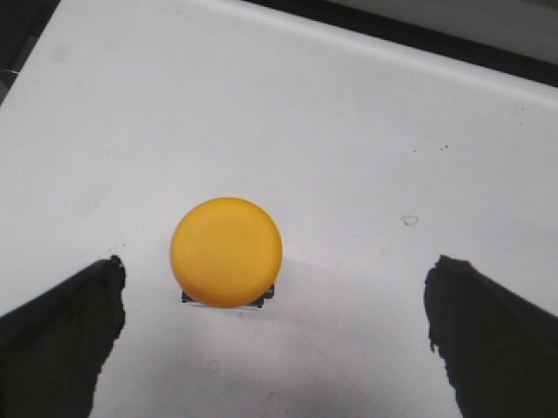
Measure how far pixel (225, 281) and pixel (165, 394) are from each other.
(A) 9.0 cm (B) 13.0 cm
A
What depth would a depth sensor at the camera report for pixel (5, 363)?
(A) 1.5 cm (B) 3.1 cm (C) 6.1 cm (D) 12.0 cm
C
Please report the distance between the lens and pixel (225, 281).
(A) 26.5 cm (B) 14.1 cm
B
